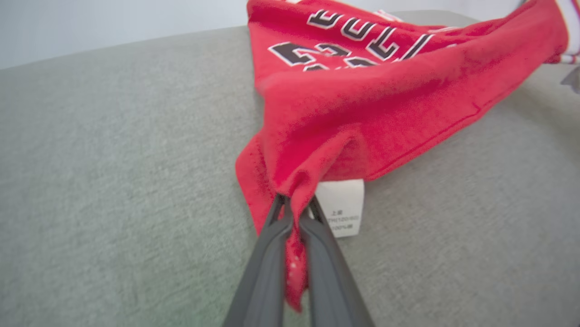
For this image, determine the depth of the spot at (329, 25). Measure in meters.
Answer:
0.243 meters
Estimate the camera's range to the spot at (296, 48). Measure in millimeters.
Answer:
225 millimeters
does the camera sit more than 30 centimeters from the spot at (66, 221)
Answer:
nope
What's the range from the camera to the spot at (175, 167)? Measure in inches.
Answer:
5.4 inches
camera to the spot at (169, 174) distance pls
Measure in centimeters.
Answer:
13.4 centimeters
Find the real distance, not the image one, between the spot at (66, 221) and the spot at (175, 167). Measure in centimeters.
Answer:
6.0 centimeters
